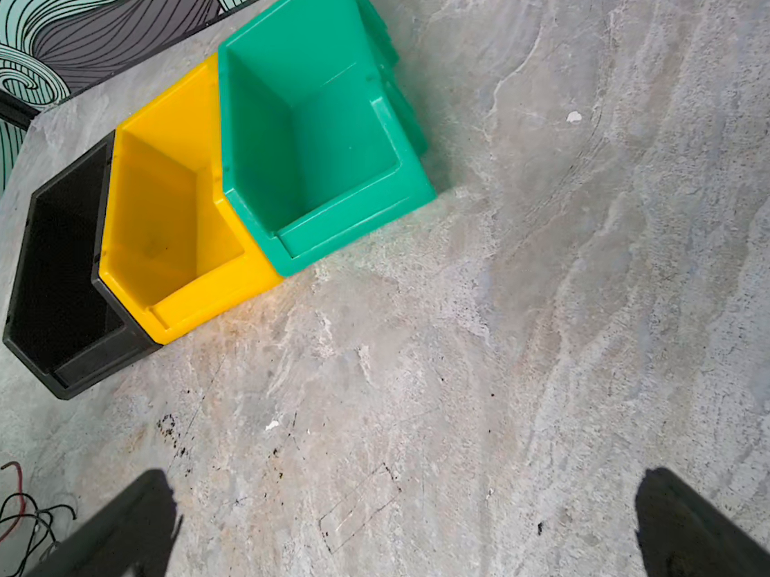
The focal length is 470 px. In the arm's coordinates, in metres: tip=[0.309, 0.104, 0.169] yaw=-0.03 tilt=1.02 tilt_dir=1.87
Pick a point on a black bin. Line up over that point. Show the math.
Black bin: at (75, 336)
Where the gripper would land: (555, 486)
Offset right in the picture ≈ -0.386 m
Offset up in the picture ≈ 0.109 m
Picture right, in the arm's axes = (cos(yaw), sin(yaw)) = (cos(-0.03), sin(-0.03)) = (1.000, -0.030)
Picture up, in the arm's axes = (-sin(yaw), cos(yaw)) = (0.030, 1.000)
Move = offset right × picture right + offset up × picture up = -0.386 × (1.000, -0.030) + 0.109 × (0.030, 1.000) = (-0.383, 0.121) m
Target = tip + move = (0.309, 0.104) + (-0.383, 0.121) = (-0.074, 0.225) m
Length of the move = √((-0.383)² + 0.121²) = 0.402 m
Lined up before the move (within 0.02 m)? 0.402 ≥ 0.02, so no
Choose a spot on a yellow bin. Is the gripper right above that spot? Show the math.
Yellow bin: at (168, 195)
Where the gripper would land: (555, 486)
Offset right in the picture ≈ -0.299 m
Offset up in the picture ≈ 0.217 m
Picture right, in the arm's axes = (cos(yaw), sin(yaw)) = (cos(-0.03), sin(-0.03)) = (1.000, -0.030)
Picture up, in the arm's axes = (-sin(yaw), cos(yaw)) = (0.030, 1.000)
Move = offset right × picture right + offset up × picture up = -0.299 × (1.000, -0.030) + 0.217 × (0.030, 1.000) = (-0.292, 0.226) m
Target = tip + move = (0.309, 0.104) + (-0.292, 0.226) = (0.017, 0.330) m
Length of the move = √((-0.292)² + 0.226²) = 0.369 m
Lined up (within 0.02 m)? 0.369 ≥ 0.02, so no
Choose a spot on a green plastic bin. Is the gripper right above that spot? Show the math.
Green plastic bin: at (324, 143)
Where the gripper would land: (555, 486)
Offset right in the picture ≈ -0.151 m
Offset up in the picture ≈ 0.239 m
Picture right, in the arm's axes = (cos(yaw), sin(yaw)) = (cos(-0.03), sin(-0.03)) = (1.000, -0.030)
Picture up, in the arm's axes = (-sin(yaw), cos(yaw)) = (0.030, 1.000)
Move = offset right × picture right + offset up × picture up = -0.151 × (1.000, -0.030) + 0.239 × (0.030, 1.000) = (-0.144, 0.244) m
Target = tip + move = (0.309, 0.104) + (-0.144, 0.244) = (0.165, 0.348) m
Length of the move = √((-0.144)² + 0.244²) = 0.283 m
Lined up (within 0.02 m)? 0.283 ≥ 0.02, so no
